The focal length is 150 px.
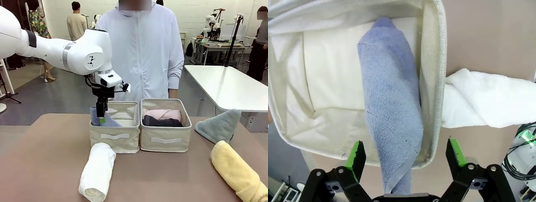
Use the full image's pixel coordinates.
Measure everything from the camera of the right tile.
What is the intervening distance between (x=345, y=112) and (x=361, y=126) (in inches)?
2.18

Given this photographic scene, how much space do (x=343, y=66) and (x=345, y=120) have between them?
10.7 cm

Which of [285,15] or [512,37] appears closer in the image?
[285,15]

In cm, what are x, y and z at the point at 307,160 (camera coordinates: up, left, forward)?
(-78.0, 127.3, 169.0)

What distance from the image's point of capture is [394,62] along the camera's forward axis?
0.201 meters

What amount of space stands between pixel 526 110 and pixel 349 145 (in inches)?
12.69

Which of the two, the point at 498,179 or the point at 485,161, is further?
the point at 485,161

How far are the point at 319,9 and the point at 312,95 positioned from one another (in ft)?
0.709

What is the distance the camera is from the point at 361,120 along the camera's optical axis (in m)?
0.290

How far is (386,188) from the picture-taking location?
12.6cm

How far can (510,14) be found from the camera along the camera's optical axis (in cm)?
21.8

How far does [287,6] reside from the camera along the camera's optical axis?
120 mm

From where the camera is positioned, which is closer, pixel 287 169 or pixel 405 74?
pixel 405 74

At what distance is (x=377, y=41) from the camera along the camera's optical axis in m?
0.208

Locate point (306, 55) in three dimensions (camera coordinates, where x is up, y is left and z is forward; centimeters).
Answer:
(9.9, 20.0, 26.7)

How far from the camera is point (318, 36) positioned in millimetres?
252

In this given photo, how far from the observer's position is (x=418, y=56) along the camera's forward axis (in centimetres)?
25.9
